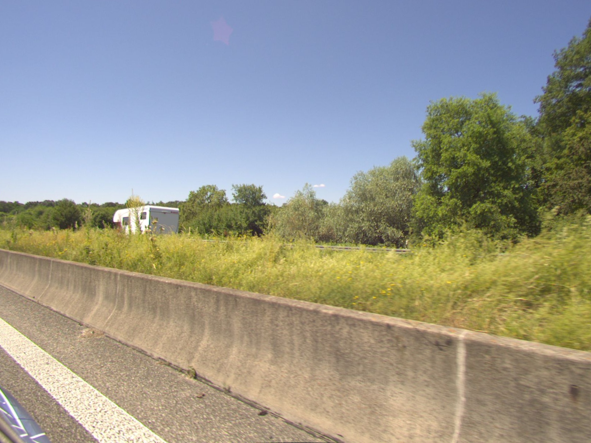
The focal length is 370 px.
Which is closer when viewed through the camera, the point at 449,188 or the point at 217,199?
the point at 449,188

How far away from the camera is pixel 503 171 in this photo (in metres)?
25.7

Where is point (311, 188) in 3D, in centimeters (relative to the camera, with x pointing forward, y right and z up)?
(3942, 176, 347)

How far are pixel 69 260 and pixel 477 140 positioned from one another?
25460 mm

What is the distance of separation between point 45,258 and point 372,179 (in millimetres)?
32076

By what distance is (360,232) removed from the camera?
112 feet

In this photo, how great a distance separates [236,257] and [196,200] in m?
76.2

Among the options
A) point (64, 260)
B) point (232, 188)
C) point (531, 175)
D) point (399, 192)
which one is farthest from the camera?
point (232, 188)

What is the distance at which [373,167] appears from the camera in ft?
126

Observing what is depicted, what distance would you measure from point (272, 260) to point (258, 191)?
1965 inches

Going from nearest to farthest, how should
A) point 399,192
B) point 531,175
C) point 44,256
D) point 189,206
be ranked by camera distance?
1. point 44,256
2. point 531,175
3. point 399,192
4. point 189,206

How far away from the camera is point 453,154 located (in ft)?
84.8

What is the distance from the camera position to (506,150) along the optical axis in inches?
1073

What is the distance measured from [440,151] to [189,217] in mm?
18485

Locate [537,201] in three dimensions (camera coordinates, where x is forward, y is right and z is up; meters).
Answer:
(29.27, 19.44, 1.60)

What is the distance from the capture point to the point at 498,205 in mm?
24843

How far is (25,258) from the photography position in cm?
843

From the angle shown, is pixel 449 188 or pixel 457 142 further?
pixel 449 188

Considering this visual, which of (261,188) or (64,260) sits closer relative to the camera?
(64,260)

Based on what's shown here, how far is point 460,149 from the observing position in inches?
1064

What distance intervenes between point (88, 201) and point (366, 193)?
1173 inches

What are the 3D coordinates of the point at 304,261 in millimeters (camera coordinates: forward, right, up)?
(5157, 122, -542)

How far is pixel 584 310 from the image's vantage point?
7.88ft
